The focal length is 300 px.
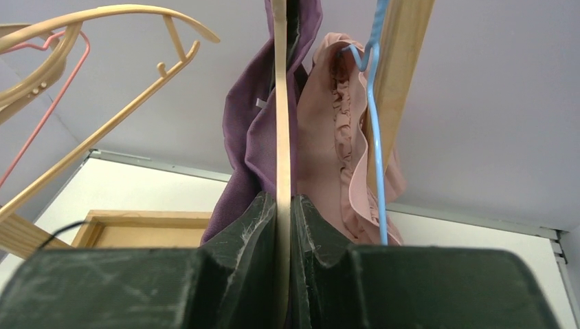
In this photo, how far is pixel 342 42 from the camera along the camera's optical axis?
0.920 feet

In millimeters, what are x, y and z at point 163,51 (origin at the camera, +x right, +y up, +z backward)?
(-218, 196, -508)

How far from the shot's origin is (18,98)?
8.76 inches

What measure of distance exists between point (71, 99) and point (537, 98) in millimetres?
896

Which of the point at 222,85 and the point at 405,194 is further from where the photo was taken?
the point at 405,194

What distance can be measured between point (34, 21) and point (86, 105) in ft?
0.649

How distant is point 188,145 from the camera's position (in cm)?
71.4

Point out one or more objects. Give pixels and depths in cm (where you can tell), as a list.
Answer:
- thin wooden hanger (280, 138)
- blue hanger (374, 138)
- pink garment (329, 151): 27.1 cm

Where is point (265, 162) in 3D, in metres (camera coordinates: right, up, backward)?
(-0.013, 0.001, -0.164)

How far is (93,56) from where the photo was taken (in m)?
0.553

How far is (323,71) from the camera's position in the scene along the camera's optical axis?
293mm

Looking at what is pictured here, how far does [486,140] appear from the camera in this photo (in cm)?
48.2

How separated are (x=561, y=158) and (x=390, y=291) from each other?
61.4 cm

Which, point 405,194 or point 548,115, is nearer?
point 548,115

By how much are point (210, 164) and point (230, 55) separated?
33.9 centimetres

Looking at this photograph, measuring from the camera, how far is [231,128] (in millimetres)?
197

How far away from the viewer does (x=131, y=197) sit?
0.712 m
